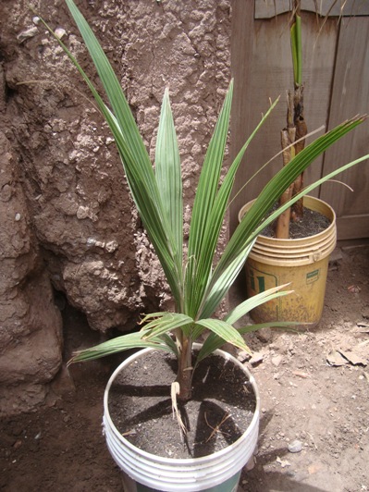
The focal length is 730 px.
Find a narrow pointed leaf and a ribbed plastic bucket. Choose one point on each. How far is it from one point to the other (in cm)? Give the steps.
Narrow pointed leaf: pixel (205, 210), depth: about 142.7 cm
Ribbed plastic bucket: pixel (180, 469), depth: about 142.2 cm
Offset in the image plane: about 50.4 cm
Depth offset = 142.7 - 142.2 = 0.5 cm
Straight-line distance = sqrt(offset in the image plane^2 + depth offset^2) = sqrt(50.4^2 + 0.5^2) = 50.4 cm
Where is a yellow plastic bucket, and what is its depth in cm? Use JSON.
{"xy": [292, 270], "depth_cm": 211.1}
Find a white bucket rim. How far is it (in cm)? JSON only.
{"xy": [183, 460], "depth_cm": 142.0}
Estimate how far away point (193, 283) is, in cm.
144.0
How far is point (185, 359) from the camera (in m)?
1.54
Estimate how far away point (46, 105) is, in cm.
169.7
